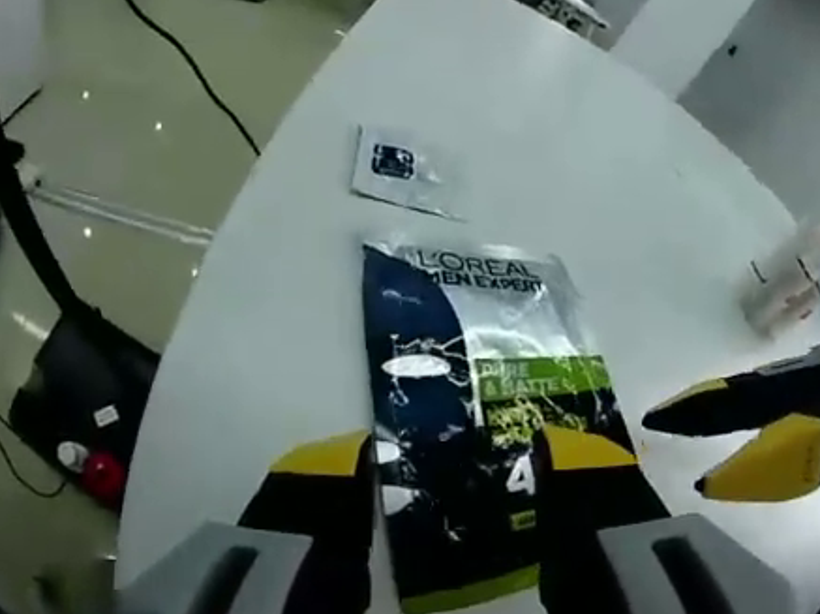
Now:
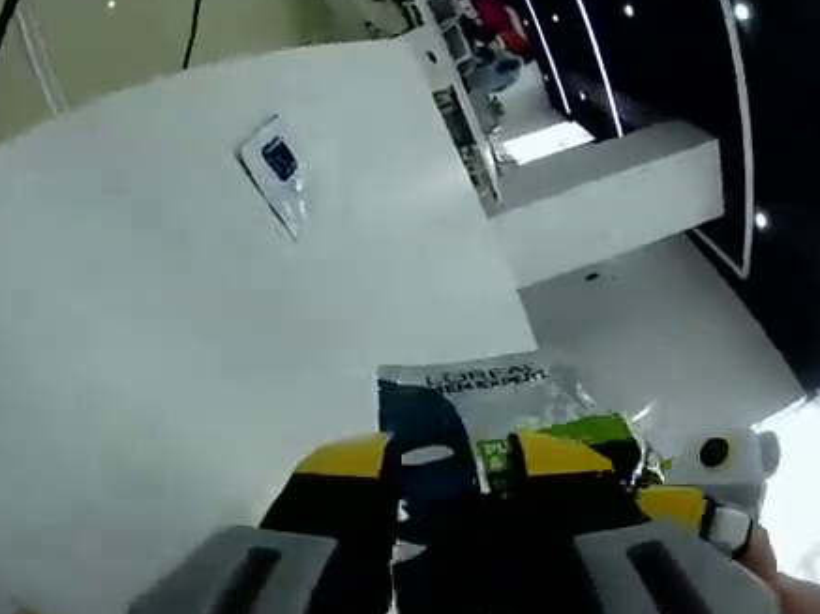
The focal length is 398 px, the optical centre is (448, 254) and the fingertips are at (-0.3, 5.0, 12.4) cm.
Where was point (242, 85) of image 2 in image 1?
[317, 120]
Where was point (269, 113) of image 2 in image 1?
[353, 131]
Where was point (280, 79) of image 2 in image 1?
[342, 91]
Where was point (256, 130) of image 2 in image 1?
[354, 157]
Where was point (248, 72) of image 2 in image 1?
[314, 103]
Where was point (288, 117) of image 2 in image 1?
[371, 121]
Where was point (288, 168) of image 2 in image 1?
[405, 163]
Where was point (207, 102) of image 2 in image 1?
[301, 157]
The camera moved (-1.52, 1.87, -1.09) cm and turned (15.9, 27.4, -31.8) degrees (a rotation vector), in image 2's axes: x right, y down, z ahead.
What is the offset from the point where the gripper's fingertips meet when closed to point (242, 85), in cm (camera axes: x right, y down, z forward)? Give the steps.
Match in image 1: (317, 120)
Lens distortion: too large to triangulate
Depth by eye ≈ 17.8 cm
Right of the camera ≈ -11.0 cm
Down from the camera ≈ -9.0 cm
Offset = (right, down, depth) − fingertips = (-11.0, -9.0, 17.8) − (-0.3, 5.0, 12.4) = (-10.7, -14.0, 5.4) cm
If I closed now, would that point be between the fingertips? no
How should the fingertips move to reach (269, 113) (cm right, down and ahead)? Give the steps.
Match in image 1: (353, 131)
Lens distortion: too large to triangulate
Depth by eye ≈ 19.8 cm
Right of the camera ≈ -10.2 cm
Down from the camera ≈ -7.9 cm
Offset = (right, down, depth) − fingertips = (-10.2, -7.9, 19.8) − (-0.3, 5.0, 12.4) = (-9.9, -12.9, 7.4) cm
If I closed now, would that point be between the fingertips? no
